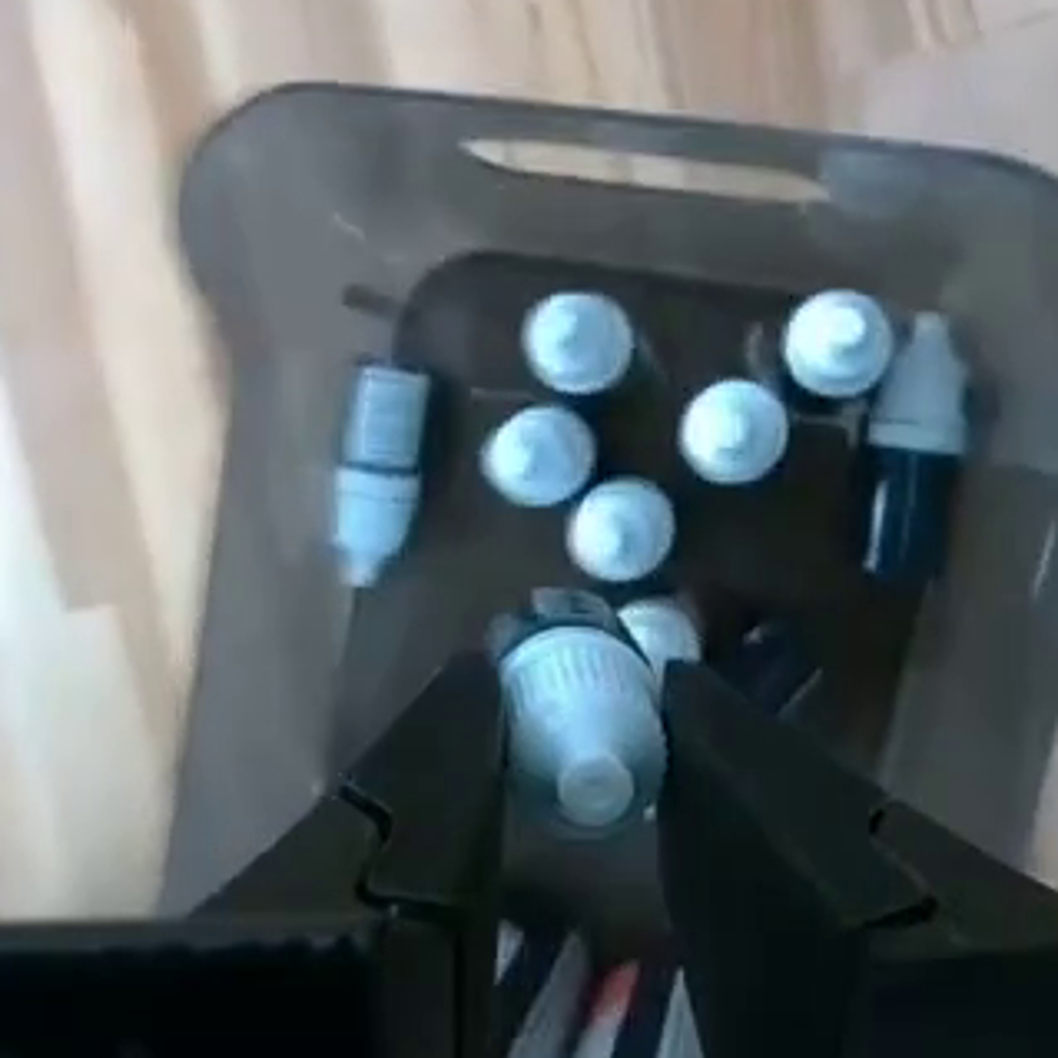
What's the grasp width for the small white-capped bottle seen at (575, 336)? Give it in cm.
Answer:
It measures about 2.3 cm.
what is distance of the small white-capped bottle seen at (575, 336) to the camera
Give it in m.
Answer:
0.217 m.
